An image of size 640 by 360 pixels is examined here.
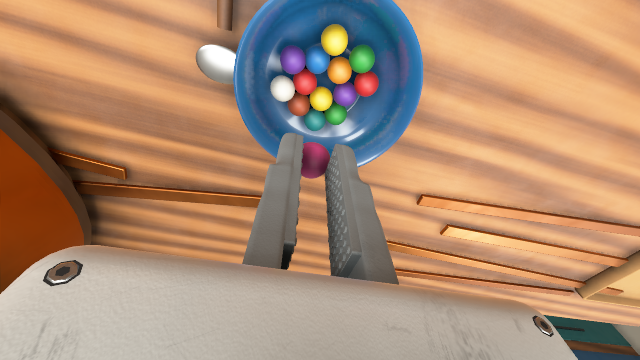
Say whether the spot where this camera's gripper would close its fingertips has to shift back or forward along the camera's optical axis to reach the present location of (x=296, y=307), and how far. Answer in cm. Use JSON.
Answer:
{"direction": "back", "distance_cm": 10.2}

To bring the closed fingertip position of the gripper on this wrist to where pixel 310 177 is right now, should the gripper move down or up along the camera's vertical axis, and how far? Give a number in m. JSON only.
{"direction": "down", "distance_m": 0.022}

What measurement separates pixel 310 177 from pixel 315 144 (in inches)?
0.75

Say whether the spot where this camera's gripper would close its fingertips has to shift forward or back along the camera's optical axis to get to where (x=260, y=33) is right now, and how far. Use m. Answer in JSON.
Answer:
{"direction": "forward", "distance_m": 0.029}

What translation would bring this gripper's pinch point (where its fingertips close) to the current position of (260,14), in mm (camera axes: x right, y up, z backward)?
(-36, 87, -11)

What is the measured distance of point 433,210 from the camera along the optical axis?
0.34m

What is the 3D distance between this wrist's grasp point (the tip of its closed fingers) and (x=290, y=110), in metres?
0.09

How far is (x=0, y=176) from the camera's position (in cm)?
21.3

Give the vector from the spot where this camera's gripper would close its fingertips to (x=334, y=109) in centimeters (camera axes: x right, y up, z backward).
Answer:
(1.7, 4.4, -7.9)

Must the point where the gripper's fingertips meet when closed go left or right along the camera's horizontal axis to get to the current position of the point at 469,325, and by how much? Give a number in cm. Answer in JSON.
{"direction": "right", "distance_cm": 3.4}

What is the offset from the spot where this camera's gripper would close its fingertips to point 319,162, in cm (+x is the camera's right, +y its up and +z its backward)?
(0.3, -1.3, 1.4)

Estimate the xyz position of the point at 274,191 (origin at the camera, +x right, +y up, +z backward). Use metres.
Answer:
(-0.016, -0.004, -0.083)

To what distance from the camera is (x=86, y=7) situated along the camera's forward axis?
192 mm

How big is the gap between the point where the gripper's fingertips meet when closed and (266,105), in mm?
104

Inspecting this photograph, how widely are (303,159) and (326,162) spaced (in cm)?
1.3

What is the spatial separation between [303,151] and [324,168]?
15 mm

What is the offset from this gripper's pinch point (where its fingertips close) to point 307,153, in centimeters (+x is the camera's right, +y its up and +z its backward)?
(-0.4, -0.8, 1.4)

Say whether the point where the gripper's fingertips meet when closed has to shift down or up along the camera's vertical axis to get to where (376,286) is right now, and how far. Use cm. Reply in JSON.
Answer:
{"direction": "down", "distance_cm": 4.6}

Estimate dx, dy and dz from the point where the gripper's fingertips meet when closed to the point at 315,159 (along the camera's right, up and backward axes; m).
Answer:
(0.001, -0.012, 0.015)

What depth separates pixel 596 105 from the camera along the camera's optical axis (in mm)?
250
